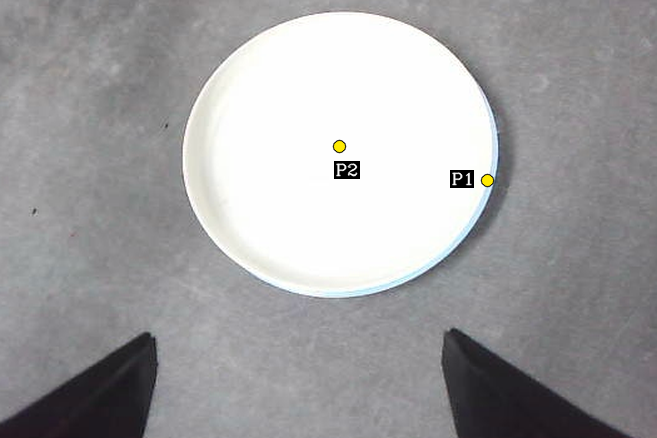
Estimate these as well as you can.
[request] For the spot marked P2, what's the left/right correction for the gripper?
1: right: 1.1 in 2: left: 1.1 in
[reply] 1
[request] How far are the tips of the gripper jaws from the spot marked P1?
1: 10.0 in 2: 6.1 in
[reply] 1
